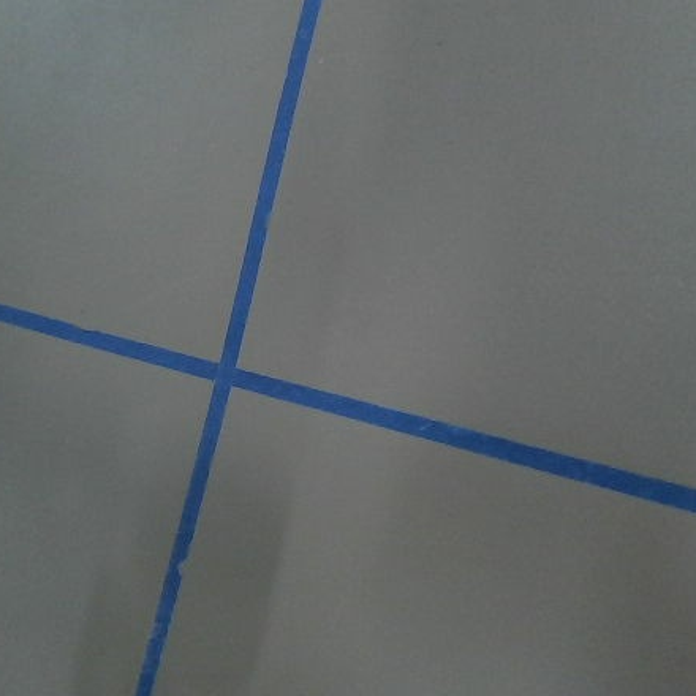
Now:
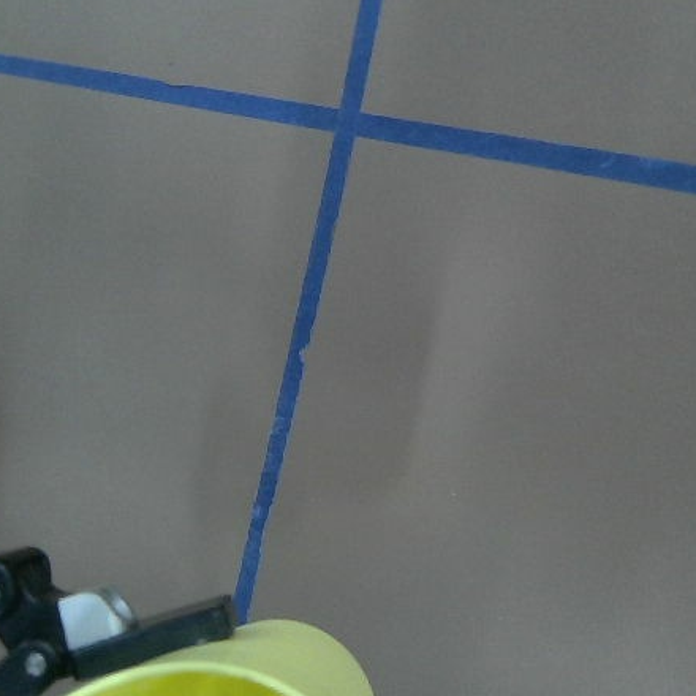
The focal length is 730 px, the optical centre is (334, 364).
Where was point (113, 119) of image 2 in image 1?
[29, 351]
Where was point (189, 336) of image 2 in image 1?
[82, 544]
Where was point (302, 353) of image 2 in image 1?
[180, 566]
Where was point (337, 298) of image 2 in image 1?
[212, 519]
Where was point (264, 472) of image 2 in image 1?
[142, 673]
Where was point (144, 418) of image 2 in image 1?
[36, 617]
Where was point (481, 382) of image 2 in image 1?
[329, 600]
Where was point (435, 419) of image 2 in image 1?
[291, 632]
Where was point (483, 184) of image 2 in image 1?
[330, 434]
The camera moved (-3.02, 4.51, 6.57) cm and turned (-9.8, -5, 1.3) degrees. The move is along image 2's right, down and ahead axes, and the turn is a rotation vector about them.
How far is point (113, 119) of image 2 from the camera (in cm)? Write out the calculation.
Match in image 1: (29, 351)
Lens distortion: small
Without the rotation = (29, 351) rotated by (9.8, 5, -1.3) degrees = (95, 233)
Disparity in y = 233 - 119 = 114 px
Pixels from centre = 233 - 364 = -131 px
Depth = (focal length * move down - pixels from centre * move ahead) / disparity = (730 * 4.51 - (-131) * 6.57) / 114 = (3292.3 - (-860.67)) / 114 = 4152.97 / 114 = 36.4 cm
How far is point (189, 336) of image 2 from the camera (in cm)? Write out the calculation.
Match in image 1: (82, 544)
Lens distortion: small
Without the rotation = (82, 544) rotated by (9.8, 5, -1.3) degrees = (160, 417)
Disparity in y = 417 - 336 = 81 px
Pixels from centre = 417 - 364 = 53 px
Depth = (focal length * move down - pixels from centre * move ahead) / disparity = (730 * 4.51 - 53 * 6.57) / 81 = (3292.3 - 348.21) / 81 = 2944.09 / 81 = 36.3 cm
